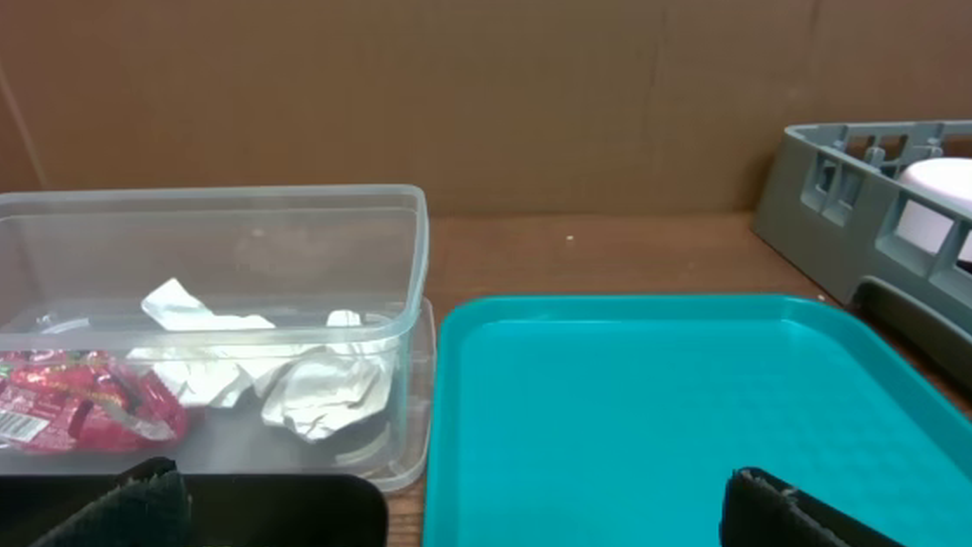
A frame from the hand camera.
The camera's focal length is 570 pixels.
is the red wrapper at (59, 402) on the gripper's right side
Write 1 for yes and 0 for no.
0
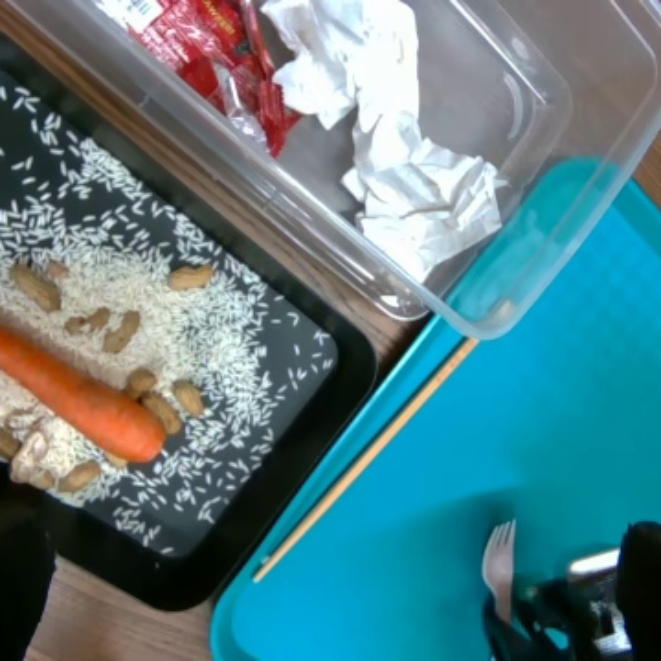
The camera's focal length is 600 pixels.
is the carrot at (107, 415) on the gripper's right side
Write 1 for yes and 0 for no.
0
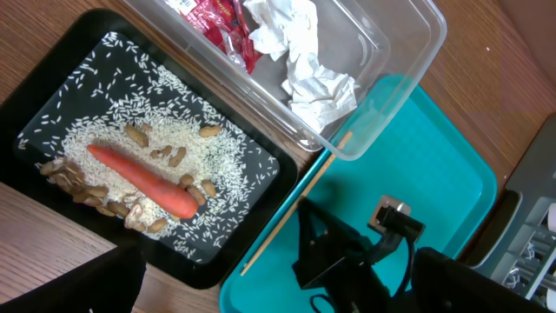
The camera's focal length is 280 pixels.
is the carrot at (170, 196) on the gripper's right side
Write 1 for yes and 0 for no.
0
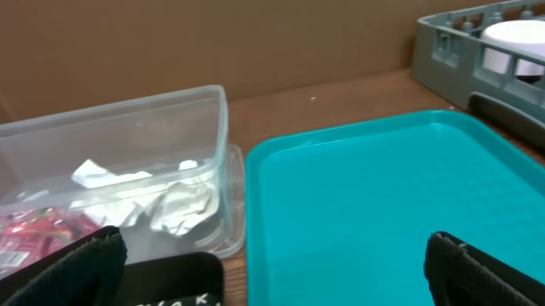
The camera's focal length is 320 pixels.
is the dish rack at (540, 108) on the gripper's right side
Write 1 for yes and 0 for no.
1
